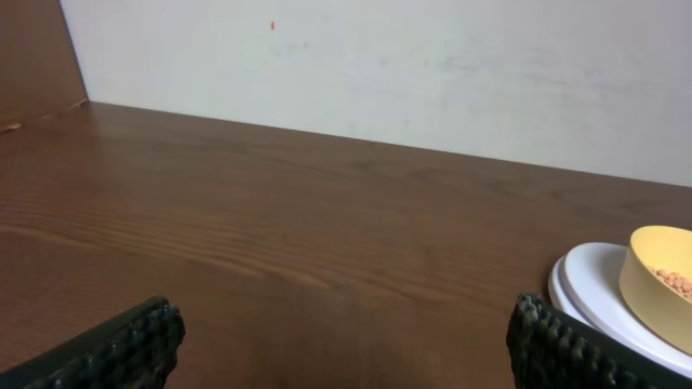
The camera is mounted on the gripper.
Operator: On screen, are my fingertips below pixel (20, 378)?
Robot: No.
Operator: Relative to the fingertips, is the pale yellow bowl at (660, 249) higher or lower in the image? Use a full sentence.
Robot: In the image, the pale yellow bowl at (660, 249) appears higher than the fingertips.
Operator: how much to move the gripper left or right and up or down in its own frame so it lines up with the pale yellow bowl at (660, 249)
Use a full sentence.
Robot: The alignment correction needed for the pale yellow bowl at (660, 249) in the gripper's own frame is 281 mm to the right and 110 mm down.
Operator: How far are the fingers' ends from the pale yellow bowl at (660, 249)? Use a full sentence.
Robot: The straight-line distance between the gripper tips and the pale yellow bowl at (660, 249) is 356 mm.
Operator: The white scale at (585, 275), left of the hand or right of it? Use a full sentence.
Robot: To reach the white scale at (585, 275), the hand has to go right.
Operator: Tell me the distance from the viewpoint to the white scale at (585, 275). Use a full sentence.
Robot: In camera coordinates, the white scale at (585, 275) has a depth of 315 mm.
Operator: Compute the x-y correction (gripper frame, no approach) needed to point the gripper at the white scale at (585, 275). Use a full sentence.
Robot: To line the gripper up with the white scale at (585, 275) in its own frame, it should move 214 mm to the right and 132 mm down.
